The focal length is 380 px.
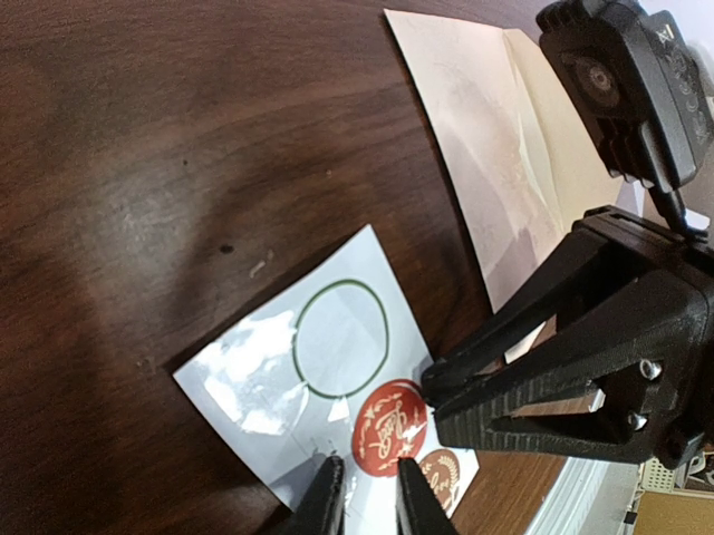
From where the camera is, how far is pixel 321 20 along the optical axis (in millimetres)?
98

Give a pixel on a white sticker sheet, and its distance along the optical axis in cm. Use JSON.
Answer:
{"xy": [257, 379], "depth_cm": 8.3}

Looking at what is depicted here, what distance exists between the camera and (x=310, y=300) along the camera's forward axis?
0.093 metres

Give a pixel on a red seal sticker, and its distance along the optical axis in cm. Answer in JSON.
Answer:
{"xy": [388, 427], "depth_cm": 10.9}

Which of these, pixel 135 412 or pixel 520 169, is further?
pixel 520 169

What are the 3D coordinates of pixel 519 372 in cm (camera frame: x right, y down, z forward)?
(4.1, 2.5, 9.3)

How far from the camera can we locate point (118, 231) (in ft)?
0.209

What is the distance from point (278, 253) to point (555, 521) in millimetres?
281

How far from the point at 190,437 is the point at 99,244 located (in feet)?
0.147

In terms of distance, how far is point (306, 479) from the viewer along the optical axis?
0.293 ft

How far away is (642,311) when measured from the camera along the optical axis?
8.0cm

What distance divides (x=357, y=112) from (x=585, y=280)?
0.091 metres

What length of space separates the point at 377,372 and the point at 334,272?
3.3 centimetres

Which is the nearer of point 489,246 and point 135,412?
point 135,412

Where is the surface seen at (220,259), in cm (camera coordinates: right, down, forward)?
(-3.2, -0.4, 7.8)

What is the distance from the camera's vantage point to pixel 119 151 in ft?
0.207

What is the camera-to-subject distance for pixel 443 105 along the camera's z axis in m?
0.134

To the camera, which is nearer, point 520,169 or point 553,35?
point 553,35

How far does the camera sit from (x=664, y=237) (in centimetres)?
10.4
